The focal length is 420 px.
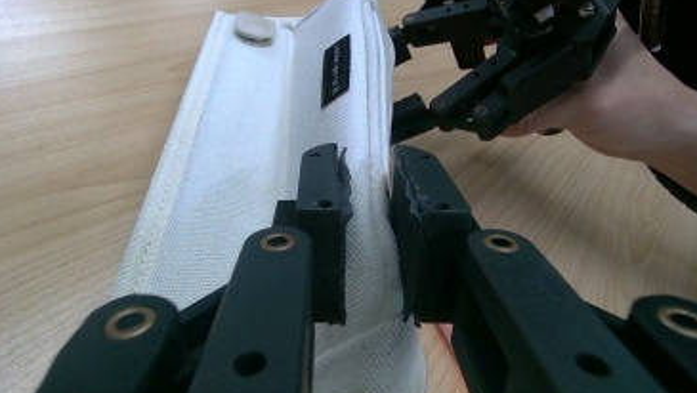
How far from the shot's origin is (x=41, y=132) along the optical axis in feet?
0.604

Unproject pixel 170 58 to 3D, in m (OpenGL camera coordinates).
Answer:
(-0.107, 0.083, -0.245)

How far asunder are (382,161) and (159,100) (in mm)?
151

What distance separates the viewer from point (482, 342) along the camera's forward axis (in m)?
0.077

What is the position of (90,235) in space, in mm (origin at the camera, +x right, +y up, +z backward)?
(-105, -16, -166)

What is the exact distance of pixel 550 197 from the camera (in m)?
0.313

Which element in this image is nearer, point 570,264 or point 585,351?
point 585,351

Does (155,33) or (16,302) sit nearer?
(16,302)

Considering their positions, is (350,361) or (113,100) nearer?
(350,361)

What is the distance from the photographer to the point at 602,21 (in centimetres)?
18.5

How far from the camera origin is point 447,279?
87 millimetres

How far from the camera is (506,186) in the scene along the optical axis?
0.299 metres

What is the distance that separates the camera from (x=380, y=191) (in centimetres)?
12.0

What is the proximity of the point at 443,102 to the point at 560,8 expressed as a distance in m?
0.067

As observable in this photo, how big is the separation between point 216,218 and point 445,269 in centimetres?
12.3

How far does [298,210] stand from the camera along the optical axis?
0.275 feet

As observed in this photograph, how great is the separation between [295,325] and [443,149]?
0.257 meters

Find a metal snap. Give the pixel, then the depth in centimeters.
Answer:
(253, 25), 26.0 centimeters
